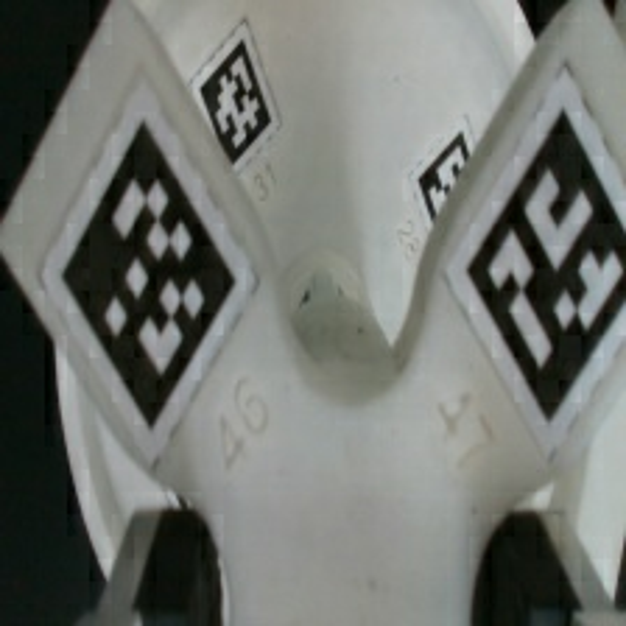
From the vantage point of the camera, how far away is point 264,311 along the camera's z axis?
66 mm

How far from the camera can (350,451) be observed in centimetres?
7.0

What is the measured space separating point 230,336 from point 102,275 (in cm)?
1.9

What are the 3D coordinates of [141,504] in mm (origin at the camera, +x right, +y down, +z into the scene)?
(-76, 48, 191)

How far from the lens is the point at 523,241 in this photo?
0.06 metres

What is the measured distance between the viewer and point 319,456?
7.1cm

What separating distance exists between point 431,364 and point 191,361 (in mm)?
36

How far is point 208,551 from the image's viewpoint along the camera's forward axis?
0.242ft

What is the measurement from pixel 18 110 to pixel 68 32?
0.03 metres

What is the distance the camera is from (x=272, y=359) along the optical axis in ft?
0.22

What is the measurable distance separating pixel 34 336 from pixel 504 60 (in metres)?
0.20

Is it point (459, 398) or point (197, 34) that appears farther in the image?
point (197, 34)

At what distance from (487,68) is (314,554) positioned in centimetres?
14.5

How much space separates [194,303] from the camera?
0.07 m

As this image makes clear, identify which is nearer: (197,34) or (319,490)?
(319,490)

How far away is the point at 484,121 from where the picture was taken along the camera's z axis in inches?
7.12

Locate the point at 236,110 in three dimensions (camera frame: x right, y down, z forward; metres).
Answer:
(-0.032, -0.044, 0.174)

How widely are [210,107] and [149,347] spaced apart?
0.389 feet

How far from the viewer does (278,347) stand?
67 millimetres

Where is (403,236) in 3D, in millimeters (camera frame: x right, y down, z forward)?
(36, -17, 186)

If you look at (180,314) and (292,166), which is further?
(292,166)
